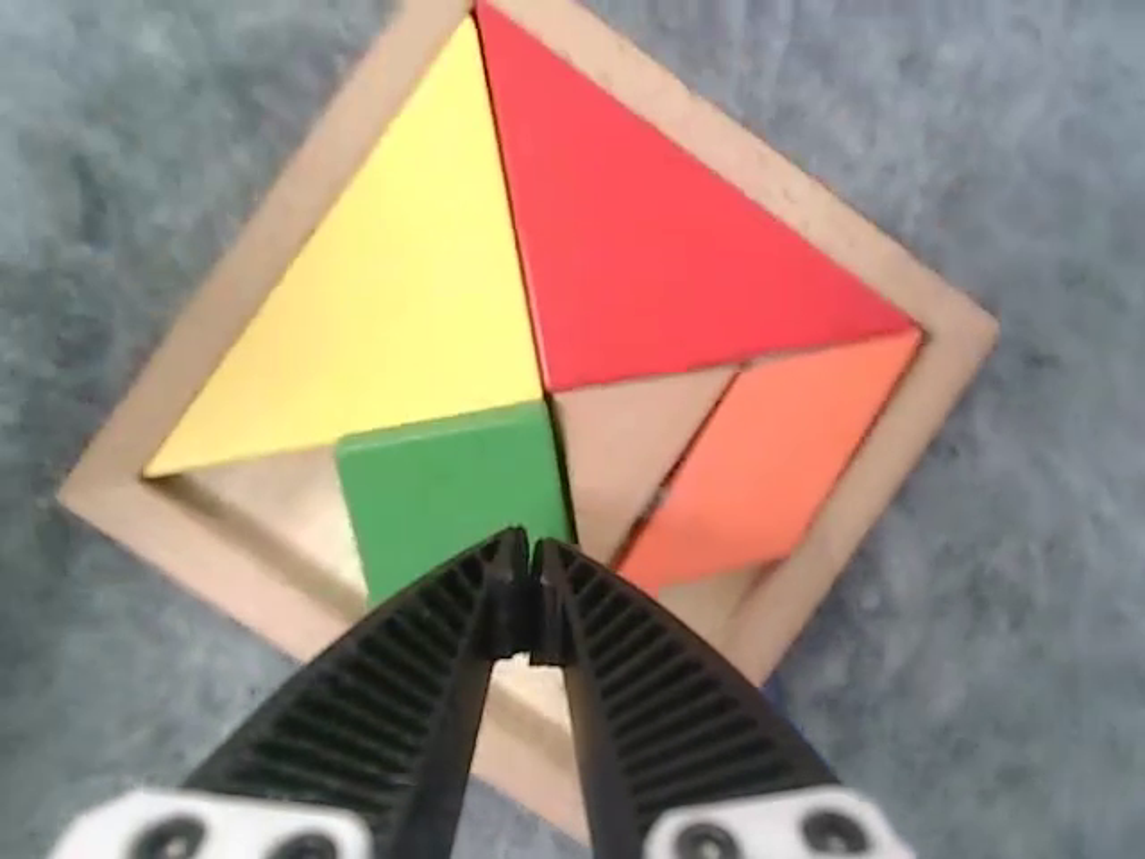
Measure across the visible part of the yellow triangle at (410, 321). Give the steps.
True size ≈ 4.7 cm
Opposite edges: (304, 246), (523, 401)
Size in the image = √((523 − 304)² + (401 − 246)²) = 268 px
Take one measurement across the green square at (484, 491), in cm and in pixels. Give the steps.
True size ≈ 3.8 cm
Opposite edges: (351, 523), (560, 473)
Size in the image = √((560 − 351)² + (523 − 473)²) = 215 px
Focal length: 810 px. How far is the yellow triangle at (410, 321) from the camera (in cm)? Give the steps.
Distance from the camera = focal length × true size ÷ size in the image = 810 × 4.7 ÷ 268 = 14.2 cm
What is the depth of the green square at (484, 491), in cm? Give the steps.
Distance from the camera = focal length × true size ÷ size in the image = 810 × 3.8 ÷ 215 = 14.3 cm
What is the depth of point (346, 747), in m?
0.09
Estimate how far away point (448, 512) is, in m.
0.14
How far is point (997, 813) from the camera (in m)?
0.16
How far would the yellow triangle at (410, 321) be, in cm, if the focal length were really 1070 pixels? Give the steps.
Distance from the camera = focal length × true size ÷ size in the image = 1070 × 4.7 ÷ 268 = 18.8 cm
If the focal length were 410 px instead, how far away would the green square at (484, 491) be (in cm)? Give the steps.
Distance from the camera = focal length × true size ÷ size in the image = 410 × 3.8 ÷ 215 = 7.2 cm
